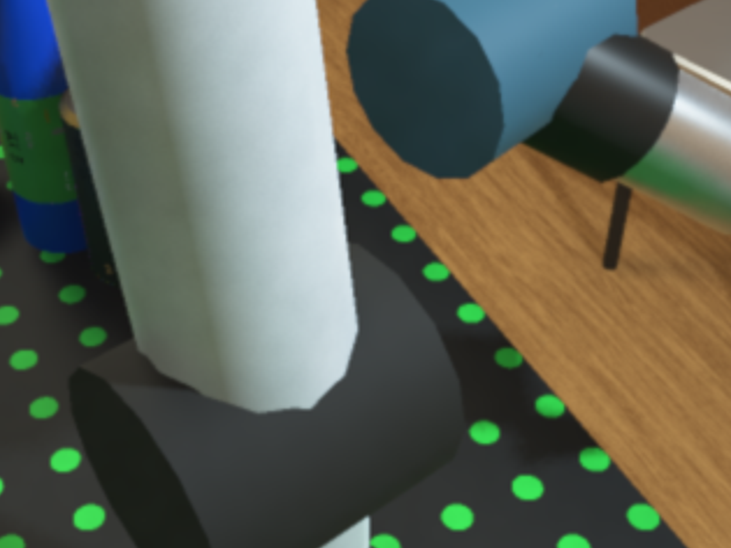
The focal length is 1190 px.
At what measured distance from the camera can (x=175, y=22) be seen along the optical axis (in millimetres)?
295

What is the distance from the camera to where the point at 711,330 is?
2006 millimetres

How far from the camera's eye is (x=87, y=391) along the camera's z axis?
1.282 ft

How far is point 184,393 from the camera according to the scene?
36.3cm

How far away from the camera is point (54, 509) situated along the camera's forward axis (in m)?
0.598

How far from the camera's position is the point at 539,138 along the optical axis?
482 mm

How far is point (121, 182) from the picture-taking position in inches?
12.96

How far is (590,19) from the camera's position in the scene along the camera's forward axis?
46.2cm

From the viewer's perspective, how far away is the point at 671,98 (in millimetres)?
480
